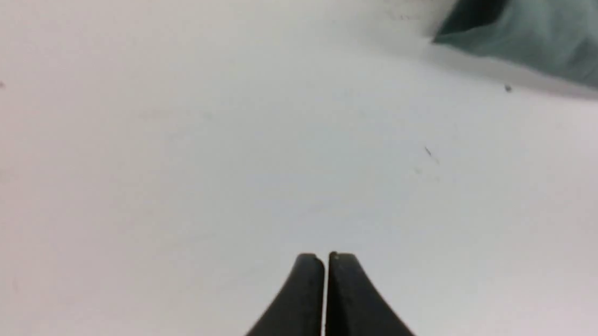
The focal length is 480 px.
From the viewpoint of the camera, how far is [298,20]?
249mm

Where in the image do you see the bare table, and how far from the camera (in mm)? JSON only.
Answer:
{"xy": [185, 156], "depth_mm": 251}

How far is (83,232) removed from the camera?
9.74 inches

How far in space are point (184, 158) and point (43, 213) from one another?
72 mm

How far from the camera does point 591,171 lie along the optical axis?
0.301 meters

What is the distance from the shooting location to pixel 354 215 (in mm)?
275

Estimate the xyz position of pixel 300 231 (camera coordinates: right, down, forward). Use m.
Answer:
(0.001, 0.035, 0.270)

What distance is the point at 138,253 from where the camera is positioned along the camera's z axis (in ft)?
0.835

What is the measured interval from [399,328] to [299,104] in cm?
18.7

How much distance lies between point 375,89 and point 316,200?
0.226 ft

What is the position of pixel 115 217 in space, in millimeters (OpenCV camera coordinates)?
(-93, 25, 249)

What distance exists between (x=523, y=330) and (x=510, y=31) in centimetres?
18.9

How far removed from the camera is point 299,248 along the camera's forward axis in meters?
0.271

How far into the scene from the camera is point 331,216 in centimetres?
27.2

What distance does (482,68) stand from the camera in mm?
275
